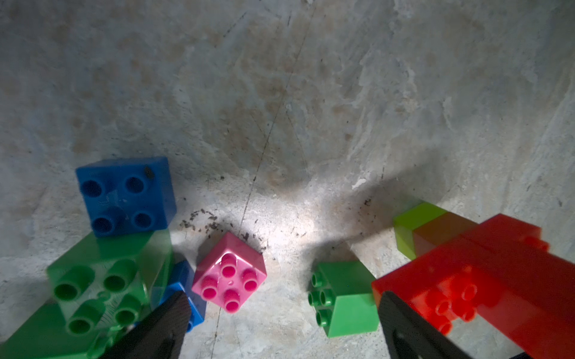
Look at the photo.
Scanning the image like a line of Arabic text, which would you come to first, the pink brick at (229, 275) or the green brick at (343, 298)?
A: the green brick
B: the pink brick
A
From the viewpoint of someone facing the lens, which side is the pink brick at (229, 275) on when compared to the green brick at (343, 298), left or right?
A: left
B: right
B
